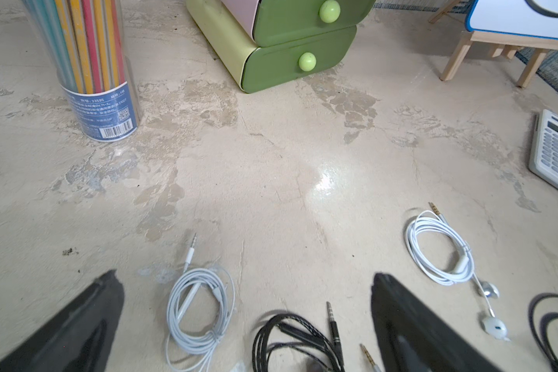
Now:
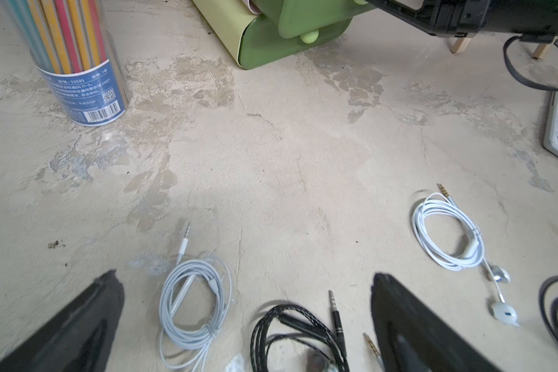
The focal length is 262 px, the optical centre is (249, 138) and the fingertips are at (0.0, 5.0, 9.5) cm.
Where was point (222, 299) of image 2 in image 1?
[225, 307]
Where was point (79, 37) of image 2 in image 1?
[103, 62]
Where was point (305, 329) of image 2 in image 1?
[304, 338]
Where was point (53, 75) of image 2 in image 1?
[77, 94]
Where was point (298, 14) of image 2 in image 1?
[296, 42]
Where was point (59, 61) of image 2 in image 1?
[84, 82]
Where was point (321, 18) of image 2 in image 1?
[318, 48]
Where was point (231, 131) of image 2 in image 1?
[235, 149]
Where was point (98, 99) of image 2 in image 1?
[114, 117]
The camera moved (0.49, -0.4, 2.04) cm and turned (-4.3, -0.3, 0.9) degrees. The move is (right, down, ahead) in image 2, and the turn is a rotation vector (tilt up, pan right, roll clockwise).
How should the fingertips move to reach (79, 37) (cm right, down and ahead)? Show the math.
Match in image 1: (103, 62)
Lens distortion: small
With the camera's turn undone = (103, 62) rotated by (4.3, 0.3, -0.9) degrees = (100, 43)
Parallax in x = 100 − 79 = 21 px
Pixels from centre = 100 − 249 = -149 px
Depth = (focal length × move right − pixels from centre × move ahead) ÷ parallax = (262 × 0.49 − (-149) × 2.04) ÷ 21 = (128.38 − (-303.96)) ÷ 21 = 432.34 ÷ 21 = 20.6 cm
Right of the camera ≈ -13.4 cm
Down from the camera ≈ -7.4 cm
Offset = (right, down, depth) − fingertips = (-13.4, -7.4, 20.6) − (0.0, 5.0, 9.5) = (-13.4, -12.4, 11.1) cm
Would the fingertips close on that exact spot? no
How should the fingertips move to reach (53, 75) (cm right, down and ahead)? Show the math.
Match in image 1: (77, 94)
Lens distortion: small
With the camera's turn undone = (77, 94) rotated by (4.3, 0.3, -0.9) degrees = (76, 76)
Parallax in x = 76 − 53 = 23 px
Pixels from centre = 76 − 249 = -173 px
Depth = (focal length × move right − pixels from centre × move ahead) ÷ parallax = (262 × 0.49 − (-173) × 2.04) ÷ 23 = (128.38 − (-352.92)) ÷ 23 = 481.3 ÷ 23 = 20.9 cm
Right of the camera ≈ -15.6 cm
Down from the camera ≈ -4.7 cm
Offset = (right, down, depth) − fingertips = (-15.6, -4.7, 20.9) − (0.0, 5.0, 9.5) = (-15.6, -9.7, 11.4) cm
Would the fingertips close on that exact spot? no
